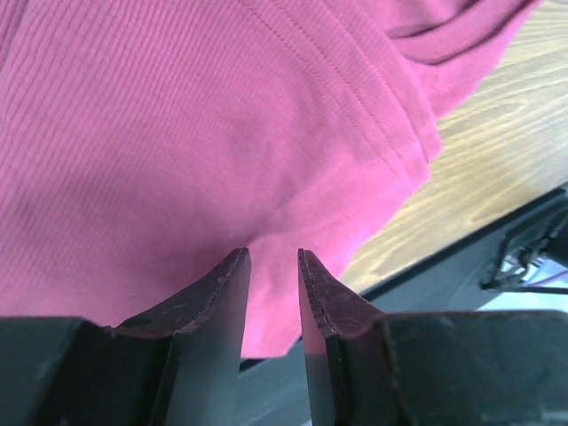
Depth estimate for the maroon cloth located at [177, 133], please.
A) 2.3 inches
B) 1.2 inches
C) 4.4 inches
C
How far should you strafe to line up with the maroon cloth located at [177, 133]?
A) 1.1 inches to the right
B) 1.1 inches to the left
B
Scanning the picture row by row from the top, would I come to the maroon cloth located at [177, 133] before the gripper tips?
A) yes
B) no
A
